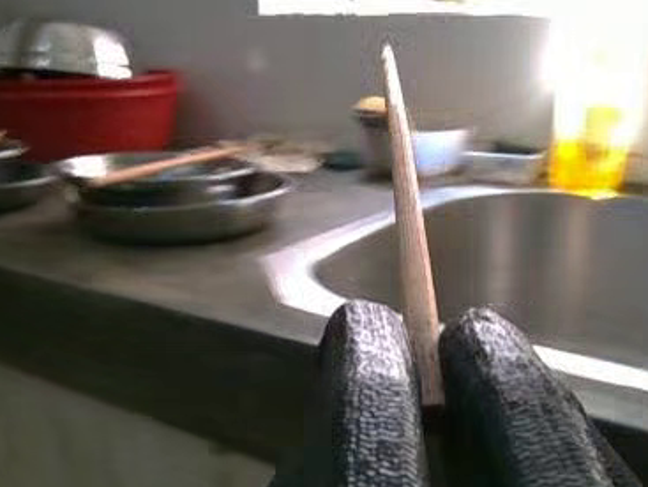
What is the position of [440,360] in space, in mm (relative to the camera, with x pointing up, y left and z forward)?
(-15, -15, 91)

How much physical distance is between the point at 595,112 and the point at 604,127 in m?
0.019

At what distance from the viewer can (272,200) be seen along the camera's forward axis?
55.9cm

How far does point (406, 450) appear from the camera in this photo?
0.065 meters

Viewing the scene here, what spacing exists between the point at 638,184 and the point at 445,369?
76.2 cm

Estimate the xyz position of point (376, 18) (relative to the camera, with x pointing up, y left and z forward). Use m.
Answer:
(0.282, -0.067, 0.906)

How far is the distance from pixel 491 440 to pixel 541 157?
76.1 centimetres

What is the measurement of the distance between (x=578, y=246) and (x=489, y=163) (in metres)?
0.130

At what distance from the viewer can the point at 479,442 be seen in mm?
70

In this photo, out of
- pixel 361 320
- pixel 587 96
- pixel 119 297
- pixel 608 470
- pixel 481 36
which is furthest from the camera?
pixel 481 36

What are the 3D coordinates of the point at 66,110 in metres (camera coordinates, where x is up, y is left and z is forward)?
(0.160, 0.310, 0.884)

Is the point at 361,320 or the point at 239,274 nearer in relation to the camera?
the point at 361,320

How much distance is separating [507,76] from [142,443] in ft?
1.915

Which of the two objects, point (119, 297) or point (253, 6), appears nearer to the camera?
point (119, 297)

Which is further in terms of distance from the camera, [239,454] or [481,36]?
[481,36]

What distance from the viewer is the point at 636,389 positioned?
29.2 cm

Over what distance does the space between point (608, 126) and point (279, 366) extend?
50.5cm

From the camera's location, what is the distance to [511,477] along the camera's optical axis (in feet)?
0.205

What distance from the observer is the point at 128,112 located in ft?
2.986

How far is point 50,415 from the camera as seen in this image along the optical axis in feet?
1.772

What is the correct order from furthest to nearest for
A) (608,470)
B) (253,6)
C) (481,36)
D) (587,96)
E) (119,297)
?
(253,6), (481,36), (587,96), (119,297), (608,470)

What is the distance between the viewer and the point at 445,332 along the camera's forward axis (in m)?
0.094

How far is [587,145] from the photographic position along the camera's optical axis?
73.0 centimetres
